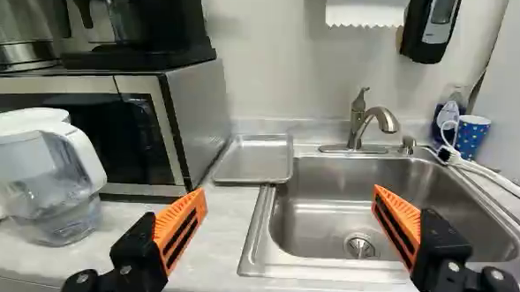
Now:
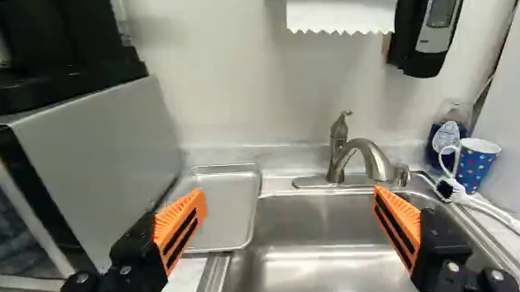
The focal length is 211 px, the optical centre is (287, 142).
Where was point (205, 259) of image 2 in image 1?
[258, 188]
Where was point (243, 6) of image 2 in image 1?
[288, 8]
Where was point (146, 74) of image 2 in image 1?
[215, 57]
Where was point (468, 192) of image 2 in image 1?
[463, 157]
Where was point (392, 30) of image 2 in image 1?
[402, 24]
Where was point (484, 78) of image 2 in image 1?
[480, 66]
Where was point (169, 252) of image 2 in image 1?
on the gripper
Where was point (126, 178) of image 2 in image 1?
[205, 129]
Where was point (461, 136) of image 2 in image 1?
[460, 113]
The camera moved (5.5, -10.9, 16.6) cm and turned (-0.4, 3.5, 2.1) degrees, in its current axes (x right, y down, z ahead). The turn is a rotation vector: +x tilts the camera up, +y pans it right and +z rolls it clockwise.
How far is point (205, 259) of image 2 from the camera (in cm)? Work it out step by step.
Match in image 1: (258, 188)
Lens distortion: small
Without the rotation = (258, 188) rotated by (0.4, -3.5, -2.1) degrees = (246, 188)
Shift in y = 188 - 259 = -71 px
Pixels from centre = 188 - 142 = 46 px
Depth = (focal length * move down - pixels from centre * move ahead) / shift = (211 * (-10.9) - 46 * 16.6) / (-71) = (-2299.9 - 763.6) / (-71) = -3063.5 / (-71) = 43.1 cm
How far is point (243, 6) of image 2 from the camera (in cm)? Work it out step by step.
Match in image 1: (288, 8)
Lens distortion: small
Without the rotation = (288, 8) rotated by (0.4, -3.5, -2.1) degrees = (270, 6)
Shift in x = 270 - 243 = 27 px
Pixels from centre = 270 - 287 = -17 px
Depth = (focal length * move right - pixels from centre * move ahead) / shift = (211 * 5.5 - (-17) * 16.6) / 27 = (1160.5 - (-282.2)) / 27 = 1442.7 / 27 = 53.4 cm
